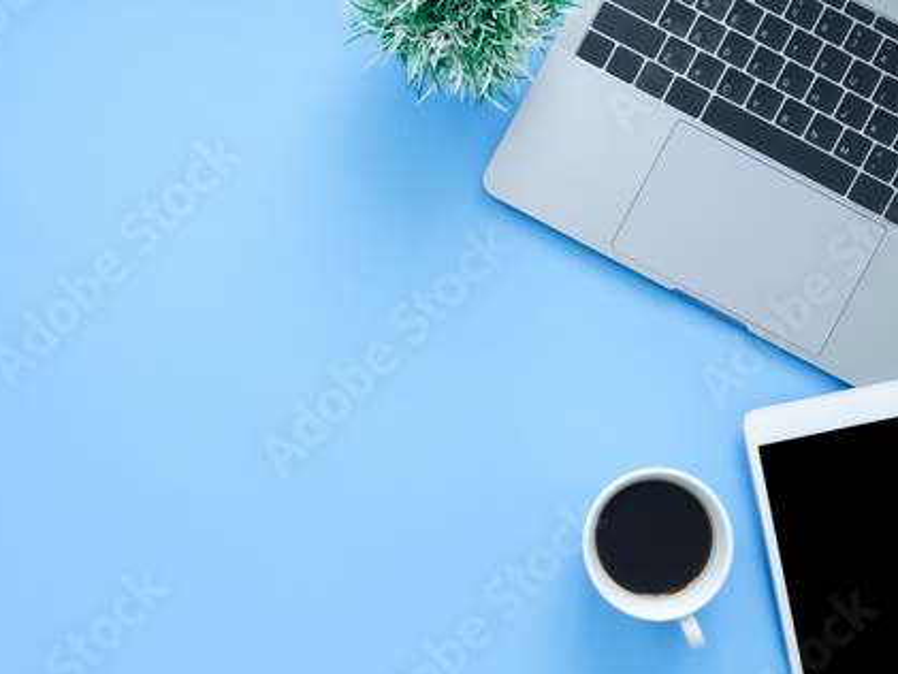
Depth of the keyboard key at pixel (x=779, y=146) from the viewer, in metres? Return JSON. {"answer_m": 0.815}
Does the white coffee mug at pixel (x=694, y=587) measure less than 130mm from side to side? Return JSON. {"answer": true}
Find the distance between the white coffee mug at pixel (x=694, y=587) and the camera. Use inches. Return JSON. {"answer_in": 31.9}
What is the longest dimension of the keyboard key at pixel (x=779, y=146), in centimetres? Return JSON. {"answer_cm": 9.1}
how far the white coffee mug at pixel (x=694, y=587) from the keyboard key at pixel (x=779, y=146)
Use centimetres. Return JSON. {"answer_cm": 25.4}
